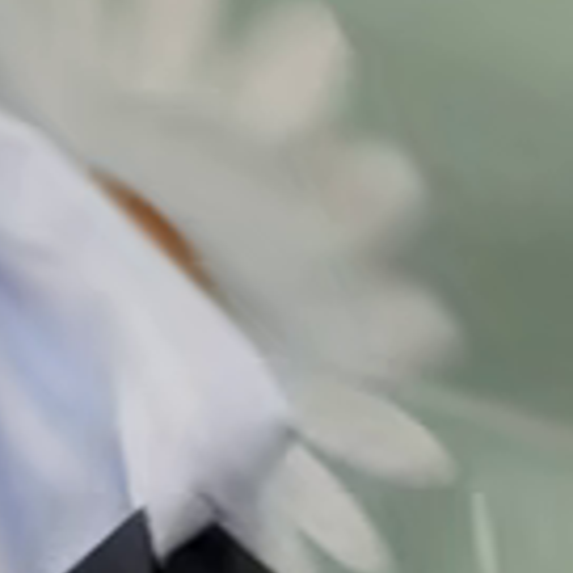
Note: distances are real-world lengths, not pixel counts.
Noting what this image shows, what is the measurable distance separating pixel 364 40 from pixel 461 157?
0.076 feet

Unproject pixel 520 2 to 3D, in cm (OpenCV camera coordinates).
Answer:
(3.1, -3.8, 13.8)

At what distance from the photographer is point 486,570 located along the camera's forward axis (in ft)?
0.571

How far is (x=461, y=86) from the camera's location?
0.148m

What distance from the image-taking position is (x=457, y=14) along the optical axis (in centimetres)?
14.4

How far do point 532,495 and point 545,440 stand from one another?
0.43 inches

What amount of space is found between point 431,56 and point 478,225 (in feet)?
0.086

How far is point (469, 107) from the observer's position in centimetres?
14.8

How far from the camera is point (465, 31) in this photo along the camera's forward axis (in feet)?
0.471

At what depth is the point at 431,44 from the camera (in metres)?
0.147

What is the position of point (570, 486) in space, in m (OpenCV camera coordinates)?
(0.045, 0.032, 0.161)

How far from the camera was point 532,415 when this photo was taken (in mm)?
160

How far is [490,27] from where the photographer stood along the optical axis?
0.459 ft

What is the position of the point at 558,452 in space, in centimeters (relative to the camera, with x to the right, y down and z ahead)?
(4.3, 2.7, 16.0)

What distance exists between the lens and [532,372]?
158mm

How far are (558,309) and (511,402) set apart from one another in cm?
1.8

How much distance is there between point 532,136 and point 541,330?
31mm
